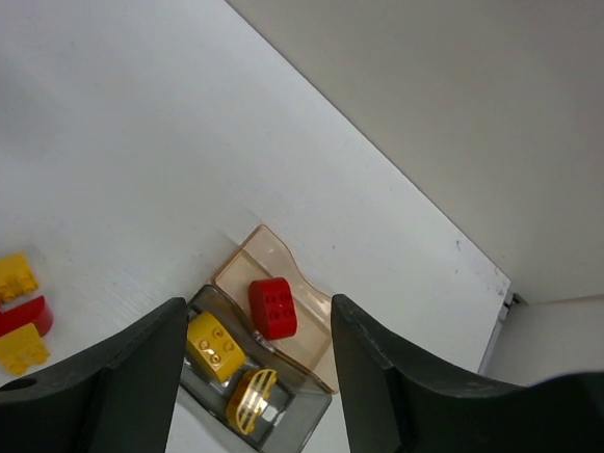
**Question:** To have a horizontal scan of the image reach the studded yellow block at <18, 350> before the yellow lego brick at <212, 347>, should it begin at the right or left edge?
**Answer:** left

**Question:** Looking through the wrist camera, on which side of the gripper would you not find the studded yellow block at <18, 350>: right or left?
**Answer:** right

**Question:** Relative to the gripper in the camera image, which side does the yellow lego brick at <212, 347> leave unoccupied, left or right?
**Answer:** right

